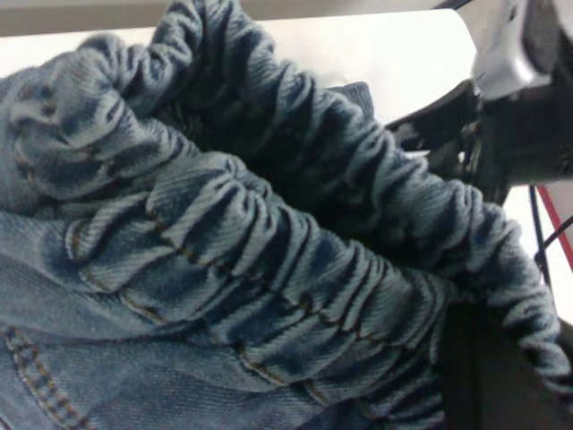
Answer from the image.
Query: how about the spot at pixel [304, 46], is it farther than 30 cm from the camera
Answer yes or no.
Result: Yes.
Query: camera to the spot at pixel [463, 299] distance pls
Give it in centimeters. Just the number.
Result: 11.9
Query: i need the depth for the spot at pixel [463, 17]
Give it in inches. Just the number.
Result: 29.9
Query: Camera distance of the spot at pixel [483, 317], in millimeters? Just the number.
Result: 115
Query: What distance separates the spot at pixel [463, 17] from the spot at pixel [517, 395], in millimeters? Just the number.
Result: 765
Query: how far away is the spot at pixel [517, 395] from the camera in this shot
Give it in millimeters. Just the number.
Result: 88
